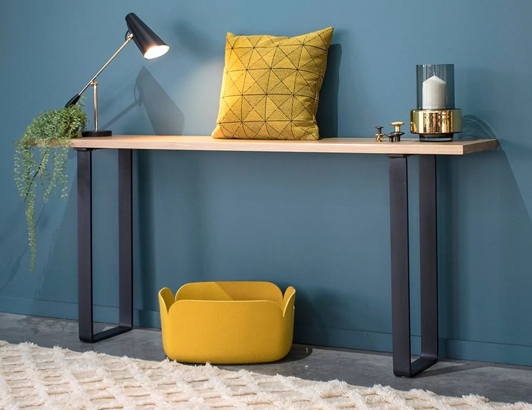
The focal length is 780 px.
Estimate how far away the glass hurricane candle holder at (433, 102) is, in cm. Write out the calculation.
Endpoints: (435, 64), (435, 141)
True size ≈ 25.5 cm
Apparent size = 141 - 64 = 77 px
Depth = focal length · true size / apparent size = 780 · 25.5 / 77 = 258.3 cm
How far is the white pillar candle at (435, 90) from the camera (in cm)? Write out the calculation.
Endpoints: (434, 75), (434, 109)
True size ≈ 11.3 cm
Apparent size = 109 - 75 = 34 px
Depth = focal length · true size / apparent size = 780 · 11.3 / 34 = 259.2 cm
